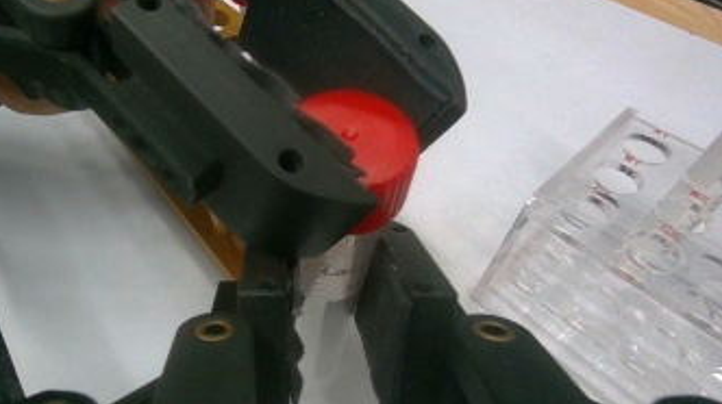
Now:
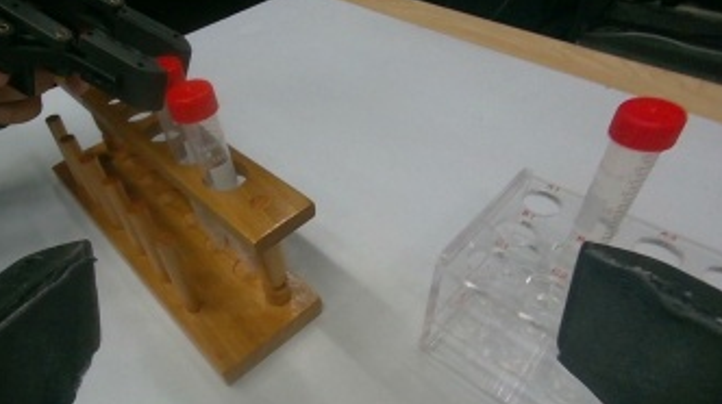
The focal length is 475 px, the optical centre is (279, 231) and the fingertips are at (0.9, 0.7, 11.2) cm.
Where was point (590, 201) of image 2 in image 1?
[713, 156]
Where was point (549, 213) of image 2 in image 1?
[655, 161]
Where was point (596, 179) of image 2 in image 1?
out of view
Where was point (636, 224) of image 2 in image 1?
out of view
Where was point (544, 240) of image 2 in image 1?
[648, 189]
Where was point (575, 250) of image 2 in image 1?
[685, 205]
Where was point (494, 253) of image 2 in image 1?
[589, 198]
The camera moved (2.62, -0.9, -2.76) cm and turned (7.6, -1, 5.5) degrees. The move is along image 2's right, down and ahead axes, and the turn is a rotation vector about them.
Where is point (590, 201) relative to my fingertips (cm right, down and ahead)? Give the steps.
Same point in image 1: (713, 156)
Lens distortion: small
Without the rotation = (713, 156) rotated by (-7.6, 1, -5.5) degrees = (714, 177)
Shift in x = 714 − 590 = 124 px
Pixels from centre = 714 − 279 = 435 px
Depth = (focal length × move right − pixels from centre × move ahead) ÷ shift = (475 × 2.62 − 435 × (-2.76)) ÷ 124 = (1244.5 − (-1200.6)) ÷ 124 = 2445.1 ÷ 124 = 19.7 cm
Right of the camera = (x − centre x) × depth ÷ focal length = (590 − 279) × 19.7 ÷ 475 = 12.9 cm
Down from the camera = (y − centre y) × depth ÷ focal length = (201 − 231) × 19.7 ÷ 475 = -1.2 cm
From the fingertips = (right, down, depth) − fingertips = (12.9, -1.2, 19.7) − (0.9, 0.7, 11.2) = (12.0, -1.9, 8.5) cm
If I closed now, would that point be between the fingertips? no
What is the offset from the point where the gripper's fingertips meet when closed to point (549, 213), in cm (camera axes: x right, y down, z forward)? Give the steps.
Same point in image 1: (655, 161)
Lens distortion: small
Without the rotation = (655, 161) rotated by (-7.6, 1, -5.5) degrees = (657, 188)
Shift in x = 657 − 549 = 108 px
Pixels from centre = 657 − 279 = 378 px
Depth = (focal length × move right − pixels from centre × move ahead) ÷ shift = (475 × 2.62 − 378 × (-2.76)) ÷ 108 = (1244.5 − (-1043.28)) ÷ 108 = 2287.78 ÷ 108 = 21.2 cm
Right of the camera = (x − centre x) × depth ÷ focal length = (549 − 279) × 21.2 ÷ 475 = 12.1 cm
Down from the camera = (y − centre y) × depth ÷ focal length = (213 − 231) × 21.2 ÷ 475 = -0.8 cm
From the fingertips = (right, down, depth) − fingertips = (12.1, -0.8, 21.2) − (0.9, 0.7, 11.2) = (11.2, -1.5, 10.0) cm
If I closed now, would that point be between the fingertips? no
